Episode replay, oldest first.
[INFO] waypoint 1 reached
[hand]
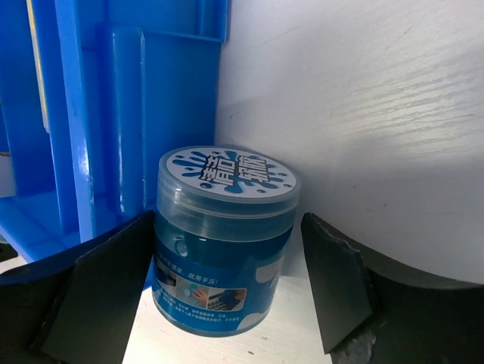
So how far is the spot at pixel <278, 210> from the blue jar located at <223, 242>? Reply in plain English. Between the spot at pixel <278, 210> and the blue jar located at <223, 242>, the distance is 1.0 inches.
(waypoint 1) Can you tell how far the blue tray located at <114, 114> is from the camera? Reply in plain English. The estimated depth of the blue tray located at <114, 114> from the camera is 4.5 inches.
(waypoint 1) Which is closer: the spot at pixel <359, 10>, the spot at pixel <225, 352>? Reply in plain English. Between the spot at pixel <359, 10> and the spot at pixel <225, 352>, the one closer to the camera is the spot at pixel <359, 10>.
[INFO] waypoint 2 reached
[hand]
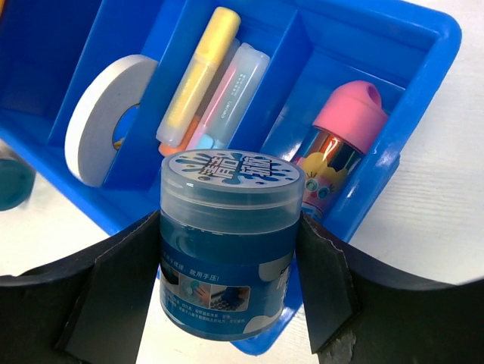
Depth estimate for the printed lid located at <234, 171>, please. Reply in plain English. Measured from the camera, the printed lid located at <234, 171> is 4.9 inches away.
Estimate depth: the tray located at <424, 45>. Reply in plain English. In this image, the depth of the tray located at <424, 45> is roughly 6.2 inches.
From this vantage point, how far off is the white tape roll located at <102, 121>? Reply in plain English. The camera is separated from the white tape roll located at <102, 121> by 8.2 inches.
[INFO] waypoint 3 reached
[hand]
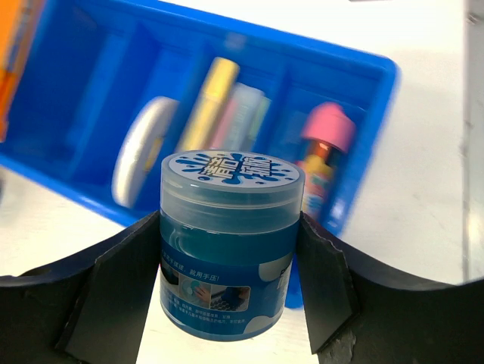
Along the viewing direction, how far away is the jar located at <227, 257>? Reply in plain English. The distance from the camera to the jar located at <227, 257> is 4.3 inches.
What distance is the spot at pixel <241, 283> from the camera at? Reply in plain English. The range from the camera to the spot at pixel <241, 283> is 4.5 inches.
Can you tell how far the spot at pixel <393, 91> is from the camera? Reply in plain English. From the look of it, the spot at pixel <393, 91> is 8.6 inches from the camera.
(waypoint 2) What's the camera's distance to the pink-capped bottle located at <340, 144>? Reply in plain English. The camera sees the pink-capped bottle located at <340, 144> at a depth of 7.6 inches.
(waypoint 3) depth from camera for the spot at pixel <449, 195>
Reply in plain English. The estimated depth of the spot at pixel <449, 195> from the camera is 10.9 inches.
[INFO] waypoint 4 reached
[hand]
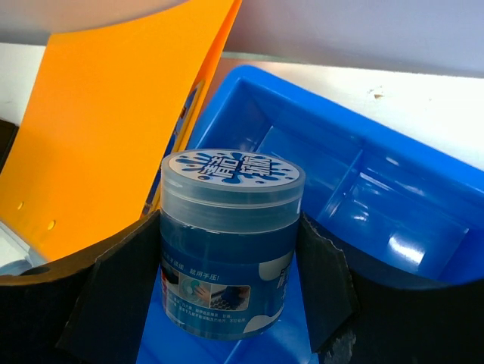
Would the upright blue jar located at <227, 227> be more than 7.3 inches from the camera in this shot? no
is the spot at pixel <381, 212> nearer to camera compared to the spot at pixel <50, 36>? yes
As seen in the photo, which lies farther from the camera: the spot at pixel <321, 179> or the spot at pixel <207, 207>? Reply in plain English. Of the pair the spot at pixel <321, 179> and the spot at pixel <207, 207>, the one farther out is the spot at pixel <321, 179>.
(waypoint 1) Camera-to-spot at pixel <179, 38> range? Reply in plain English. The spot at pixel <179, 38> lies at roughly 5.1 inches from the camera.
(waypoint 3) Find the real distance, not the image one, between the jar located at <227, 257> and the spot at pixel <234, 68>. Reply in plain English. Taking depth into account, the jar located at <227, 257> and the spot at pixel <234, 68> are 9.3 inches apart.
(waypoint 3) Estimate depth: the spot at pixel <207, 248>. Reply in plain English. In camera coordinates, the spot at pixel <207, 248> has a depth of 4.3 inches.
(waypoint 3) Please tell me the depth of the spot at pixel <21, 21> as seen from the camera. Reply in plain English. The spot at pixel <21, 21> sits 11.4 inches from the camera.
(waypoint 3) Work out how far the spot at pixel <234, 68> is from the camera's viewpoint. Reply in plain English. The spot at pixel <234, 68> sits 11.6 inches from the camera.
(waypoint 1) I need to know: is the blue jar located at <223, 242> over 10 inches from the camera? no
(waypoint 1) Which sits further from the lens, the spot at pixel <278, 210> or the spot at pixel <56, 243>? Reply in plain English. When the spot at pixel <56, 243> and the spot at pixel <278, 210> are compared by camera distance, the farther is the spot at pixel <56, 243>.
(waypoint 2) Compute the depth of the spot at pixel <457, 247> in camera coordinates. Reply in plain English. Seen from the camera, the spot at pixel <457, 247> lies at a depth of 7.9 inches.
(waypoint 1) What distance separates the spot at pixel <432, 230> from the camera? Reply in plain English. The spot at pixel <432, 230> lies at roughly 4.6 inches from the camera.
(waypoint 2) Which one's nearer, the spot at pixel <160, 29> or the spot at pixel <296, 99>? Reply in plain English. Weighing the spot at pixel <160, 29> against the spot at pixel <296, 99> for camera distance, the nearer is the spot at pixel <296, 99>.
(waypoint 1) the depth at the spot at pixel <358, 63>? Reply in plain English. In camera coordinates, the spot at pixel <358, 63> has a depth of 4.7 inches.
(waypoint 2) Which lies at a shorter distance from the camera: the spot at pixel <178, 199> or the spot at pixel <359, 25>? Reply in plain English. The spot at pixel <178, 199> and the spot at pixel <359, 25> differ in depth, and the closer of them is the spot at pixel <178, 199>.
